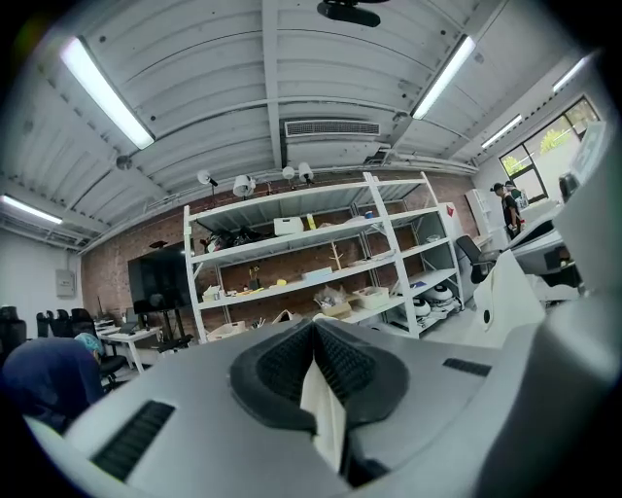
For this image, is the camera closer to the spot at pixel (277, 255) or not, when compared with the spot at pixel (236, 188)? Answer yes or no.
No
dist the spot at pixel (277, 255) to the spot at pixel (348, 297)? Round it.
1.0 metres
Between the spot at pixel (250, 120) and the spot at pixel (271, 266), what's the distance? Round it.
1.8 metres
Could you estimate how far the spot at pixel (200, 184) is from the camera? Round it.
1.9 metres
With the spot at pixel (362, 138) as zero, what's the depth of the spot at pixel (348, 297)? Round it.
-0.3 metres
